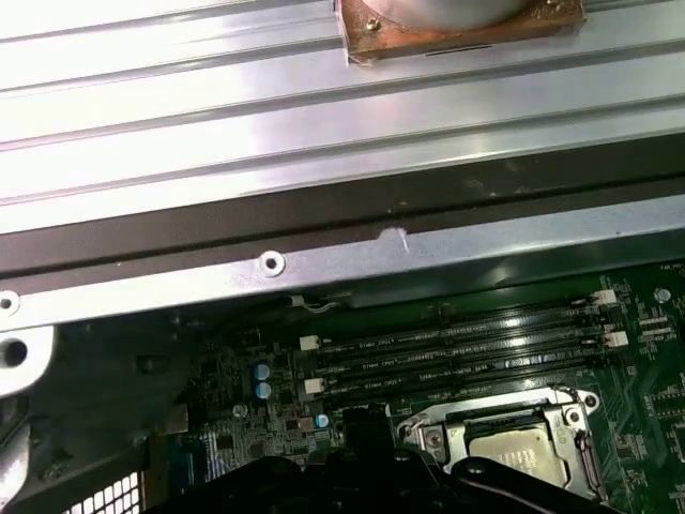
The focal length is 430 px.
- the metal load plate at (513, 448) camera distance (inches): 8
- estimated depth of the spot at pixel (674, 321) (inches): 9
- the spot at pixel (351, 407) minus the spot at pixel (507, 171) depth (inches): 5
- the spot at pixel (214, 67) distance from lens (inches): 11
- the spot at pixel (351, 407) to the metal load plate at (513, 448) straight line (inches): 3
- the spot at pixel (617, 258) camera distance (inches): 8
